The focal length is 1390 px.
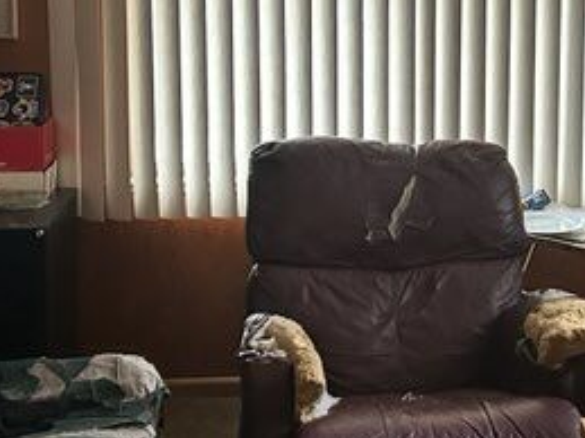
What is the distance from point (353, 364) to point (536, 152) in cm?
120

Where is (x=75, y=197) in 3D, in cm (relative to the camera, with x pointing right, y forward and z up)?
(-67, 447, 7)

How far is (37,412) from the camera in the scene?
323 cm

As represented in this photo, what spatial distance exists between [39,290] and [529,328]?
1.39 m

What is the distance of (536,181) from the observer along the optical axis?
4508mm

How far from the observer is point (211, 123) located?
4.48 meters

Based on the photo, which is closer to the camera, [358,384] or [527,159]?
[358,384]

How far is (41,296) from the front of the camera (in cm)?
398

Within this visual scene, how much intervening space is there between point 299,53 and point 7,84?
2.93ft

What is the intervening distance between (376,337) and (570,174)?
1.17 metres

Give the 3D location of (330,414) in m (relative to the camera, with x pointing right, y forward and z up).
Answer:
(0.09, 3.28, -0.45)

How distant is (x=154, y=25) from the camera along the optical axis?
441 centimetres

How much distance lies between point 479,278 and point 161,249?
1.28 metres

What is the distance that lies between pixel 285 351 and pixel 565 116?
1.63m

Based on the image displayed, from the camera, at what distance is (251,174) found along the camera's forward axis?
3729 millimetres

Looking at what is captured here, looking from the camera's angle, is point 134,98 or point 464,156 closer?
point 464,156

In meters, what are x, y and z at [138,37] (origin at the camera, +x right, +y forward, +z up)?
(-0.48, 4.42, 0.57)

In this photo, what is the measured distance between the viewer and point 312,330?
366 cm

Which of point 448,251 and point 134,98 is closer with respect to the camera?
point 448,251

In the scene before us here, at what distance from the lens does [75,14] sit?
14.4 feet

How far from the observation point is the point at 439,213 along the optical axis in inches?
146
